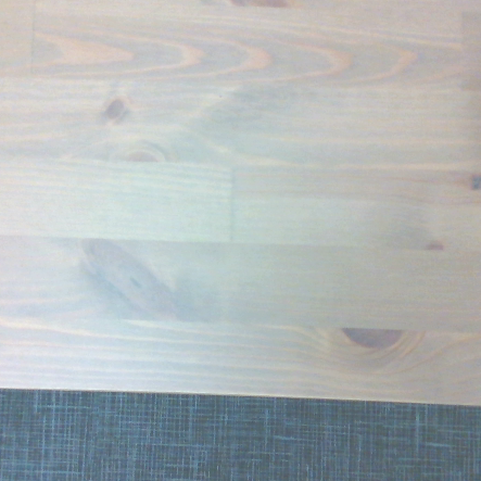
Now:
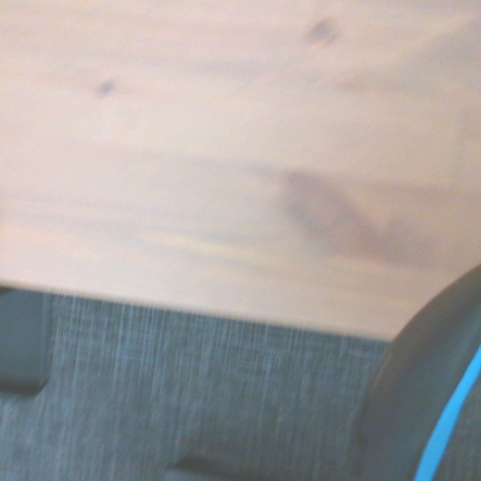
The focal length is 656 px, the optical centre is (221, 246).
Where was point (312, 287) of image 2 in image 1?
[114, 348]
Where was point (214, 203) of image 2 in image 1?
[17, 282]
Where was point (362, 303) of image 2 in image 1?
[160, 358]
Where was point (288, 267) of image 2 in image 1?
[90, 333]
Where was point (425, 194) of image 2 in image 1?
[202, 254]
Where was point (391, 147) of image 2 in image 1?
[167, 216]
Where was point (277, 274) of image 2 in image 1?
[81, 340]
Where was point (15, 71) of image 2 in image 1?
out of view
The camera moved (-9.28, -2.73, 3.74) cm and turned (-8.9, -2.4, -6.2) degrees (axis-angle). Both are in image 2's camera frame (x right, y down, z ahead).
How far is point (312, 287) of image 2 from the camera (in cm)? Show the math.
Same point in image 1: (114, 348)
Lens distortion: small
With the camera's turn undone = (114, 348) rotated by (8.9, 2.4, 6.2) degrees = (138, 235)
Shift in x = 138 - 312 = -174 px
Pixels from centre = 138 - 221 = -83 px
Depth = (focal length × move right - pixels from centre × move ahead) / shift = (656 × (-9.28) - (-83) × 3.74) / (-174) = (-6087.68 - (-310.42)) / (-174) = -5777.26 / (-174) = 33.2 cm
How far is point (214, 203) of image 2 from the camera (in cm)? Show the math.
Same point in image 1: (17, 282)
Lens distortion: small
With the camera's turn undone = (17, 282) rotated by (8.9, 2.4, 6.2) degrees = (48, 160)
Shift in x = 48 - 214 = -166 px
Pixels from centre = 48 - 221 = -173 px
Depth = (focal length × move right - pixels from centre × move ahead) / shift = (656 × (-9.28) - (-173) × 3.74) / (-166) = (-6087.68 - (-647.02)) / (-166) = -5440.66 / (-166) = 32.8 cm
